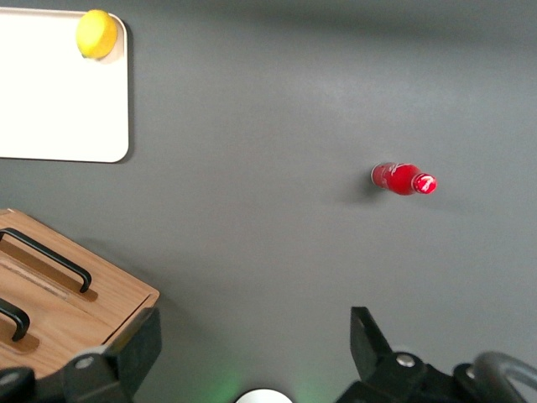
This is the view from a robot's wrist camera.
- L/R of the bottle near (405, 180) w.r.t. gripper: Right
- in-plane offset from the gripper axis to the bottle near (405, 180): 0.205 m to the right and 0.044 m up
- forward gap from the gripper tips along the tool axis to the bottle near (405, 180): 0.331 m
